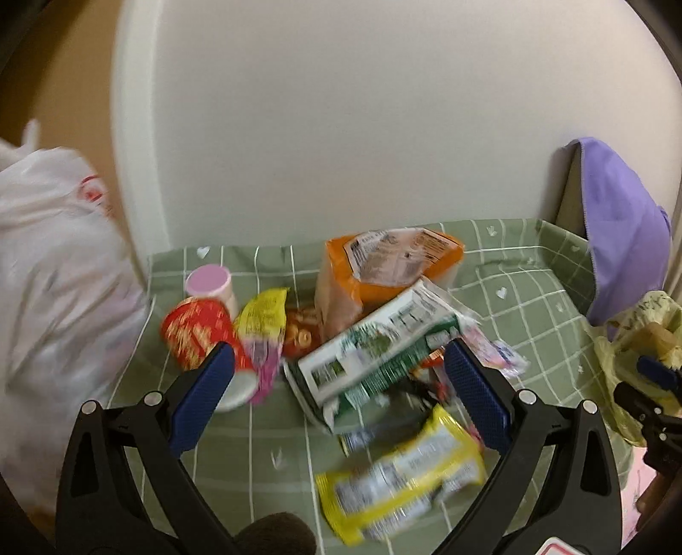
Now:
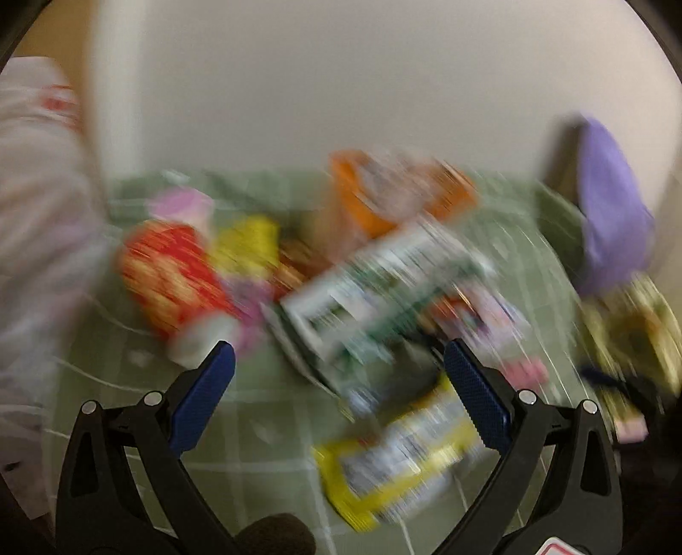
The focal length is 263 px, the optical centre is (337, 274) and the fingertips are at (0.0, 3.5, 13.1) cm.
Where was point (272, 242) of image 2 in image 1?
[282, 308]
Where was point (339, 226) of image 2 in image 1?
[335, 297]
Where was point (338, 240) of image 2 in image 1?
[335, 308]
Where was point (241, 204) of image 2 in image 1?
[258, 274]
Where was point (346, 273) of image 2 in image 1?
[342, 333]
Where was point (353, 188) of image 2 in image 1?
[345, 266]
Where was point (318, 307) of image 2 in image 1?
[319, 362]
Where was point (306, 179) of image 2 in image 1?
[313, 249]
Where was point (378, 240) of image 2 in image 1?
[369, 306]
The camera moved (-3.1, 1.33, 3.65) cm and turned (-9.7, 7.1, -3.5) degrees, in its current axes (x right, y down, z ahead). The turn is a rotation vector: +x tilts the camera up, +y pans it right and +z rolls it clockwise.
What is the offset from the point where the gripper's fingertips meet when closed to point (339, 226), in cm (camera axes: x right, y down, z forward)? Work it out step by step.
Match in image 1: (335, 297)
Lens distortion: small
Corrected for the turn = (335, 297) rotated by (9.7, -7.1, 3.5) degrees = (302, 251)
Disparity in x = 302 − 339 = -37 px
Pixels from centre = 302 − 337 = -35 px
Depth = (focal length × move right − pixels from centre × move ahead) / disparity = (263 × (-3.1) − (-35) × 3.65) / (-37) = (-815.3 − (-127.75)) / (-37) = -687.55 / (-37) = 18.6 cm
Right of the camera = (x − centre x) × depth / focal length = (339 − 337) × 18.6 / 263 = 0.1 cm
Down from the camera = (y − centre y) × depth / focal length = (226 − 274) × 18.6 / 263 = -3.4 cm
Offset = (right, down, depth) − fingertips = (0.1, -3.4, 18.6) − (0.0, 3.5, 13.1) = (0.1, -6.9, 5.5) cm
Between the fingers? no
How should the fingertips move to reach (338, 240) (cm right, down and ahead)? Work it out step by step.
Match in image 1: (335, 308)
Lens distortion: small
Corrected for the turn = (335, 308) rotated by (9.7, -7.1, 3.5) degrees = (302, 262)
Disparity in x = 302 − 338 = -36 px
Pixels from centre = 302 − 337 = -35 px
Depth = (focal length × move right − pixels from centre × move ahead) / disparity = (263 × (-3.1) − (-35) × 3.65) / (-36) = (-815.3 − (-127.75)) / (-36) = -687.55 / (-36) = 19.1 cm
Right of the camera = (x − centre x) × depth / focal length = (338 − 337) × 19.1 / 263 = 0.1 cm
Down from the camera = (y − centre y) × depth / focal length = (240 − 274) × 19.1 / 263 = -2.5 cm
Offset = (right, down, depth) − fingertips = (0.1, -2.5, 19.1) − (0.0, 3.5, 13.1) = (0.1, -6.0, 6.0) cm
Between the fingers? no
